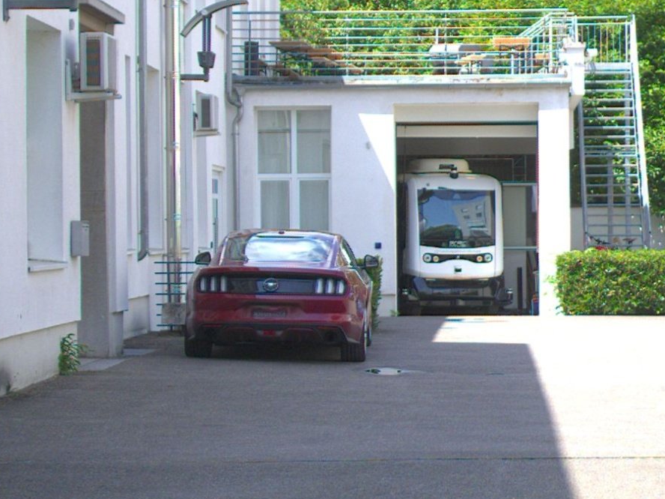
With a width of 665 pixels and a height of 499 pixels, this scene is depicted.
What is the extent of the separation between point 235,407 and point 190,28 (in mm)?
15930

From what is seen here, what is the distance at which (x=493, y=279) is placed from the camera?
147ft

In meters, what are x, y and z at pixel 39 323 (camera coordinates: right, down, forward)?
(-2.42, 0.61, 21.38)

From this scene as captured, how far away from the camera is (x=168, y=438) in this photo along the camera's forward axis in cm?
1650

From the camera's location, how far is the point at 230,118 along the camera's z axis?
124ft

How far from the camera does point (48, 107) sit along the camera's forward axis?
76.7 feet

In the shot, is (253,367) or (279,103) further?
(279,103)

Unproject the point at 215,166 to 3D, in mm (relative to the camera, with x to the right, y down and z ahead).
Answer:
(-1710, -1203, 37763)

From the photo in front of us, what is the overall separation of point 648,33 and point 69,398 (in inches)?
1396

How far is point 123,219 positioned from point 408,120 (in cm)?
1713

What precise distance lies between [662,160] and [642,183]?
5.01m

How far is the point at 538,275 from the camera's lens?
47807 mm

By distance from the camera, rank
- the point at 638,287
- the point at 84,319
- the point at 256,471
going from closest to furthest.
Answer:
the point at 256,471
the point at 84,319
the point at 638,287

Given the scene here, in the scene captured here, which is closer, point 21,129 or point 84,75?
point 21,129

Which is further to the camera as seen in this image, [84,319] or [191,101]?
[191,101]

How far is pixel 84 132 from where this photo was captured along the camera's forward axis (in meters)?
23.5

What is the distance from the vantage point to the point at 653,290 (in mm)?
41097

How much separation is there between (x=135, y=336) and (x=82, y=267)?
3.51 meters

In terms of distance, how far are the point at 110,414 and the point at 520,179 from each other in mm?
36125

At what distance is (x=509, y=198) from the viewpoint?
151 ft

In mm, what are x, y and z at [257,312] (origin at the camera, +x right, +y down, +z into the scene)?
(-760, 635, 26332)

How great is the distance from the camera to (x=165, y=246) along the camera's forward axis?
107 feet

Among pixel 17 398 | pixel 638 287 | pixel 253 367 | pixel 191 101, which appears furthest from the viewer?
pixel 638 287
